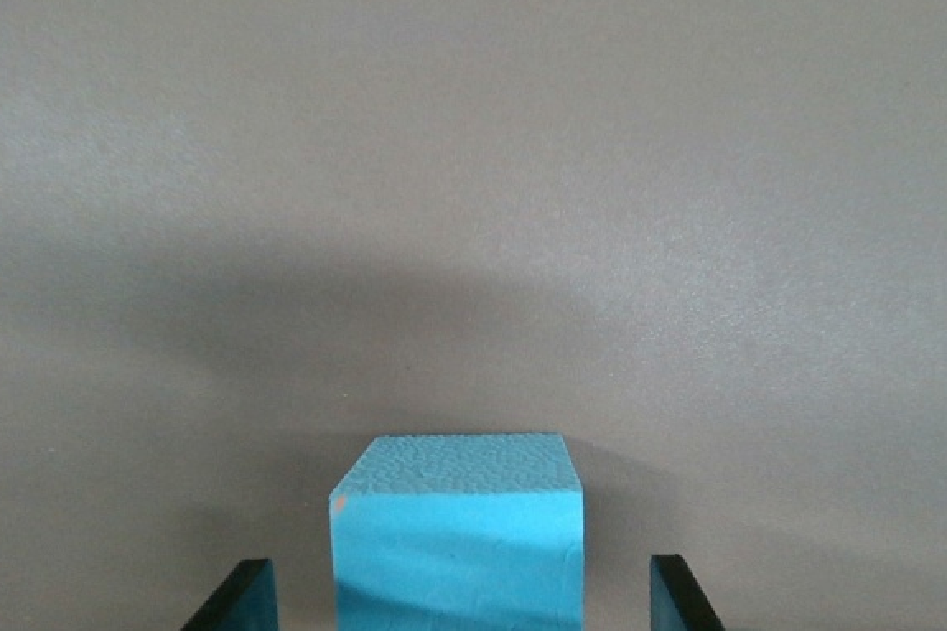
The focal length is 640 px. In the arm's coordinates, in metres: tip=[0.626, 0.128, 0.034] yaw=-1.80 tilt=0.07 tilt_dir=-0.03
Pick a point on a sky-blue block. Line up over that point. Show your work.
Sky-blue block: pixel (457, 529)
Spot straight below the gripper: (464, 565)
Error right in the picture ≈ 0.000 m
Error up in the picture ≈ 0.017 m
Picture right, in the arm's axes = (cos(yaw), sin(yaw)) = (cos(-1.80), sin(-1.80)) = (-0.227, -0.974)
Picture up, in the arm's axes = (-sin(yaw), cos(yaw)) = (0.974, -0.227)
Move = error right × picture right + error up × picture up = 0.000 × (-0.227, -0.974) + 0.017 × (0.974, -0.227) = (0.017, -0.004) m
New position = tip + move = (0.626, 0.128) + (0.017, -0.004) = (0.643, 0.124) m
Length of the move = √(0.017² + (-0.004)²) = 0.017 m
Already lined up (within 0.02 m)? 0.017 < 0.02, so yes
